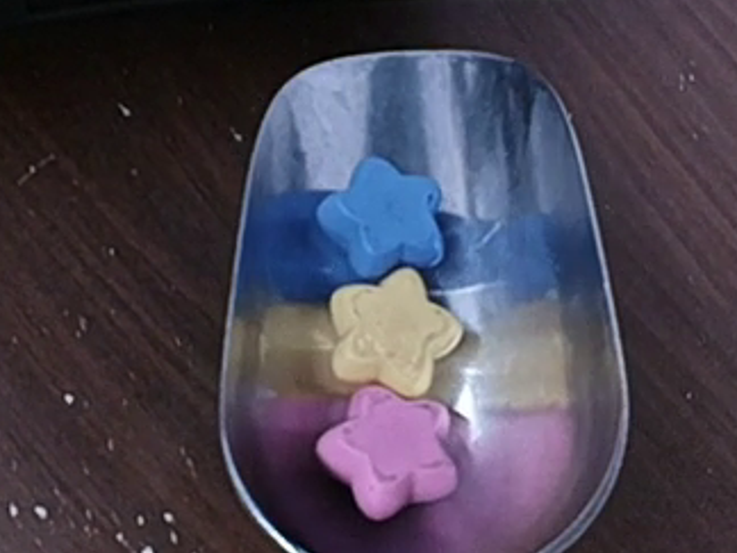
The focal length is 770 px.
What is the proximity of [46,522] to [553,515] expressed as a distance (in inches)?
8.25

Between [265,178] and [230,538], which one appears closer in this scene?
[265,178]

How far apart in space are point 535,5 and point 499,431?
0.327 meters

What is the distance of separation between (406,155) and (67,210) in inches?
7.36

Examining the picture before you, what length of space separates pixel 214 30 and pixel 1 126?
0.102 m

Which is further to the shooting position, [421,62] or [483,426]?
[421,62]

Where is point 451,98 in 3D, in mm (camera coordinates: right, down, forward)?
(16, -33, 142)

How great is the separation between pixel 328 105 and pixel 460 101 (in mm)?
25

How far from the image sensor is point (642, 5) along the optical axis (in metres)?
0.415

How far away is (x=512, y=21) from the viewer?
0.378 m

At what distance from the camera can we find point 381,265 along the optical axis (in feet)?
0.430

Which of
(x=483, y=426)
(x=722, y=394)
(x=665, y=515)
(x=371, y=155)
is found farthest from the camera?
(x=722, y=394)

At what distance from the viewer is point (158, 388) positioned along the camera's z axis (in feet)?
0.896

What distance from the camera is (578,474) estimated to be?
0.328ft

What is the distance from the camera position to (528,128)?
13.6 cm

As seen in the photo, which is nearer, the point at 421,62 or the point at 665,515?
the point at 421,62

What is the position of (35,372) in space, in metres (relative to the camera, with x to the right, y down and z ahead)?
(-0.120, 0.036, 0.260)

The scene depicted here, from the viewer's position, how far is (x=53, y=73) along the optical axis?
29.4 centimetres

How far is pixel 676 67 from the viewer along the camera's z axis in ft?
1.341

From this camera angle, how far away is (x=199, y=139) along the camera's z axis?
30.6cm

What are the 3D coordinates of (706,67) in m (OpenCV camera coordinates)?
(0.201, -0.123, 0.417)

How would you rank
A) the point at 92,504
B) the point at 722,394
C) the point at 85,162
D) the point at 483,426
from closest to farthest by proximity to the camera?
the point at 483,426, the point at 92,504, the point at 85,162, the point at 722,394

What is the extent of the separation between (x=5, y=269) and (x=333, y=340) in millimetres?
195
